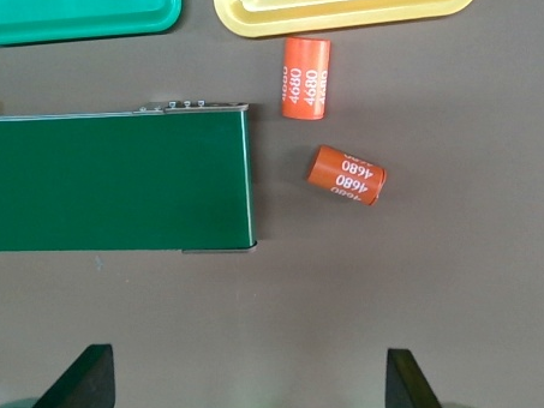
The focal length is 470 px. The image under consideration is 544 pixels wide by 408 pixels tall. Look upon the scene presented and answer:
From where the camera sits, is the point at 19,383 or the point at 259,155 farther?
the point at 19,383

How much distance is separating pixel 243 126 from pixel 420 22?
21.7cm

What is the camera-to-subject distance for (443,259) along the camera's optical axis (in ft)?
1.893

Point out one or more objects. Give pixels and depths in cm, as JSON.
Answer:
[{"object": "long dark green conveyor belt", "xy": [66, 183], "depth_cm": 49.5}, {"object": "green tray", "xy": [41, 9], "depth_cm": 49.9}, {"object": "yellow tray", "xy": [414, 1], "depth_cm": 45.7}]

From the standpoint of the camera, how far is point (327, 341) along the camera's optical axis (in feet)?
2.082

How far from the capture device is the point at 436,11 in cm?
45.1

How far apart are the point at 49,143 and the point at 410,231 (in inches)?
16.45

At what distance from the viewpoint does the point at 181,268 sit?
0.607 metres

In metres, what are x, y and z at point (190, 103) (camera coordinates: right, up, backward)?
(-0.090, 0.110, -0.511)

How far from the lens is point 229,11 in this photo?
463mm

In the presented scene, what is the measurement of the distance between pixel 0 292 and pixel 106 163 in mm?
299

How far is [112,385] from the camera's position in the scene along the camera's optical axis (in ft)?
0.499

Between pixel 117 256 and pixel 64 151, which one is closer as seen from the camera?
pixel 64 151

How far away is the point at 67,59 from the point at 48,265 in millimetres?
272

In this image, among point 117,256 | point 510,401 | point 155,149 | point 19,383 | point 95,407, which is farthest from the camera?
point 19,383

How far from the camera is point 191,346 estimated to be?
0.653m

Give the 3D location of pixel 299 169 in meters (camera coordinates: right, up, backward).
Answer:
(0.033, 0.041, -0.548)

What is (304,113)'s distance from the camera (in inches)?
19.00
